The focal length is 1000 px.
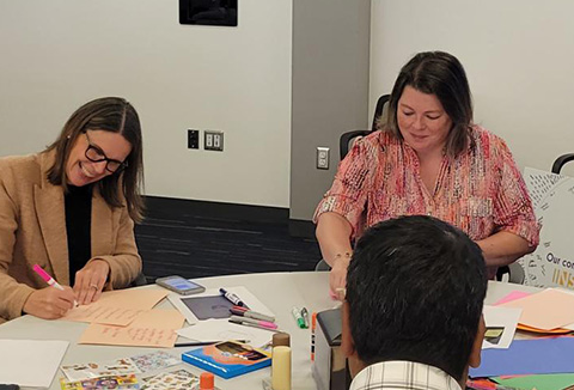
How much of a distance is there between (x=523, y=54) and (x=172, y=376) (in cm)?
420

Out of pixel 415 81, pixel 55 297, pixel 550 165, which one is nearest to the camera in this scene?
pixel 55 297

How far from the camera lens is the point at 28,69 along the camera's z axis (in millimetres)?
6940

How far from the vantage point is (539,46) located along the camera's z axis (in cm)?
588

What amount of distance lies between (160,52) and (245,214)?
1.22 meters

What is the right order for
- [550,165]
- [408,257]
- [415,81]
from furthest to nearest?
[550,165]
[415,81]
[408,257]

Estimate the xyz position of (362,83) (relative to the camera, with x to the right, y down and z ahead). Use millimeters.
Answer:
(467, -689, 6196)

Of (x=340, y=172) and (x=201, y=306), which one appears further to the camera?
(x=340, y=172)

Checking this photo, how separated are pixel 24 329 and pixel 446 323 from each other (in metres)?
1.49

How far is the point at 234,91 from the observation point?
21.3 ft

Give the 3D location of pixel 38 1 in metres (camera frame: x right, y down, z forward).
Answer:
(-1.70, -1.32, 6.80)

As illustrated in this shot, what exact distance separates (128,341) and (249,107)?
4.13 meters

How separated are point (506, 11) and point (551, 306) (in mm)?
3533

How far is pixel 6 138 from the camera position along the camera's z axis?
7.08 m

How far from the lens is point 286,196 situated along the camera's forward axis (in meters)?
6.54

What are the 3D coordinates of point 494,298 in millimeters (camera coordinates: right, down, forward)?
(585, 293, 2833)

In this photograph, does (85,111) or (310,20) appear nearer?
(85,111)

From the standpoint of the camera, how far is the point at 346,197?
3251 mm

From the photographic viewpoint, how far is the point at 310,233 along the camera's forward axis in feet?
20.7

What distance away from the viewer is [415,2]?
6.10 meters

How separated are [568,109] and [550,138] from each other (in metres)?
0.20

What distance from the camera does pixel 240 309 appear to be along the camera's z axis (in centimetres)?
268

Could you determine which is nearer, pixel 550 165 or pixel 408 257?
pixel 408 257
